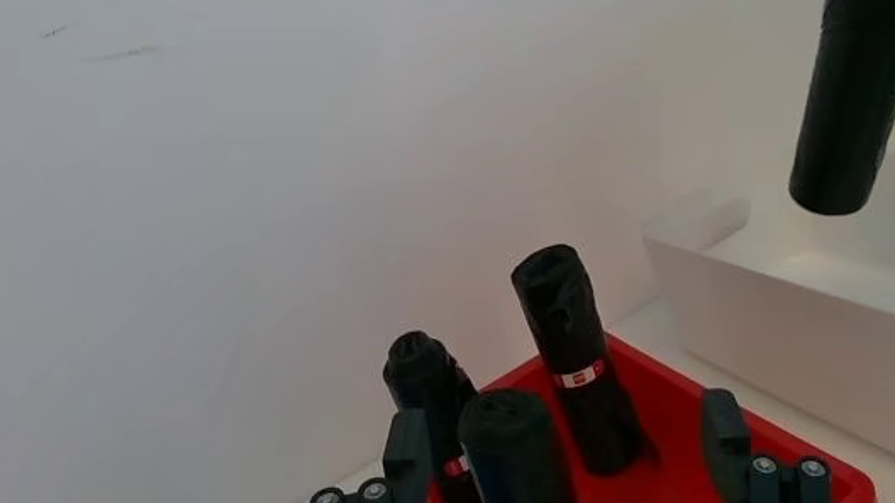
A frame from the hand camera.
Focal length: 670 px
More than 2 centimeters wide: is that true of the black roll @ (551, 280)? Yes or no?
Yes
